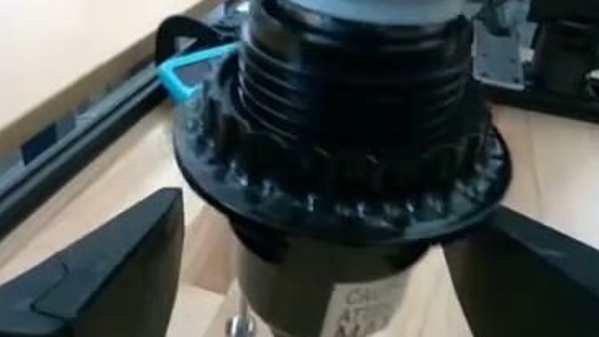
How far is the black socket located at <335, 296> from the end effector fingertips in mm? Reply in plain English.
Close to 24mm.

